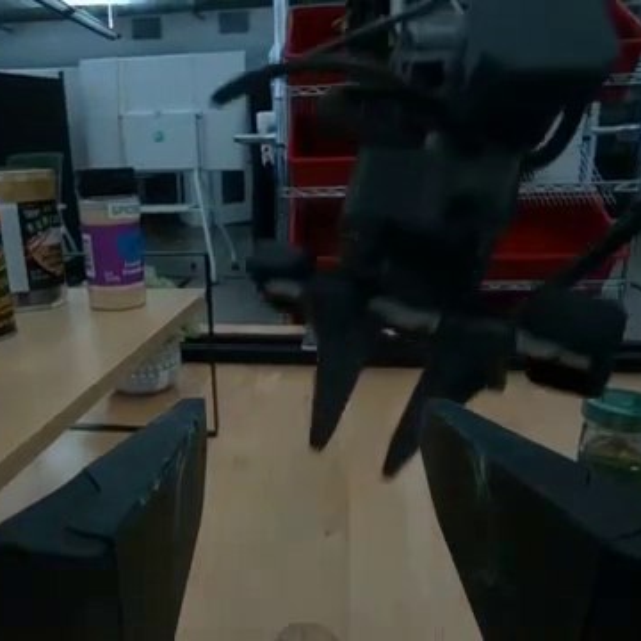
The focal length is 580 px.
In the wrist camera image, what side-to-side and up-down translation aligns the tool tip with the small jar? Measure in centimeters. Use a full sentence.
The alignment correction needed for the small jar in the tool frame is 20.4 cm right and 13.5 cm down.
